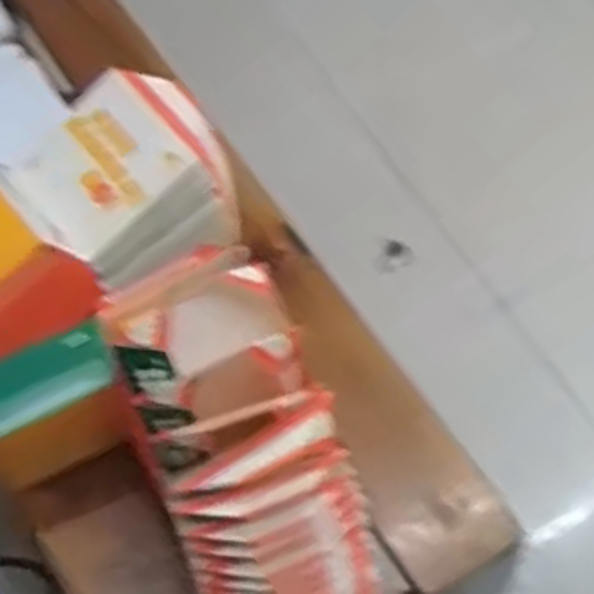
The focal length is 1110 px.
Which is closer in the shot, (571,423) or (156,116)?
(156,116)

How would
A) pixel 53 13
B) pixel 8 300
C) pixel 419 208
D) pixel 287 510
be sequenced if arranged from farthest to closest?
pixel 419 208 > pixel 53 13 > pixel 8 300 > pixel 287 510

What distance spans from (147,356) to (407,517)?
0.243 meters

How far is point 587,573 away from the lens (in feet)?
4.052

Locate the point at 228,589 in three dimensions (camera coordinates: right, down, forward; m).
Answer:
(-0.040, 0.172, 0.667)

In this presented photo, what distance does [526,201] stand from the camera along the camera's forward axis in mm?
1468

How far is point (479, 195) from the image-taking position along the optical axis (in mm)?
1491

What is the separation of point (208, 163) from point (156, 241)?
0.230ft

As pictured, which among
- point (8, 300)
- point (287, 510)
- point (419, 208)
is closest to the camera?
point (287, 510)

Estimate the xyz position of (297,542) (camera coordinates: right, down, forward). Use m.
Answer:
(0.000, 0.142, 0.651)

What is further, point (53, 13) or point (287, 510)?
point (53, 13)

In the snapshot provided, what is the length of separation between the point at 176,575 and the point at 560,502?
2.052 feet

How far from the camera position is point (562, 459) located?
1299 mm

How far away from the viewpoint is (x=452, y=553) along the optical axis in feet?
2.619

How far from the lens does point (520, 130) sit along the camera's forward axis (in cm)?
152.9

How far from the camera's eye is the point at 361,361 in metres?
0.835

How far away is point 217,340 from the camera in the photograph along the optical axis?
2.192 feet

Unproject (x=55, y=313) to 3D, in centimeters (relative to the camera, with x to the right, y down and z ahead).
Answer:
(-16.1, 1.1, 75.3)

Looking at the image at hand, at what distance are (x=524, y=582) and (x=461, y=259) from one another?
433 millimetres

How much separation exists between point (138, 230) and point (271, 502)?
26.0 cm

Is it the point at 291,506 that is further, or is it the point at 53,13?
the point at 53,13

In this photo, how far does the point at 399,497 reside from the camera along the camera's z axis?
2.664ft

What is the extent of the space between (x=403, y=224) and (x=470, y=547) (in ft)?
2.340
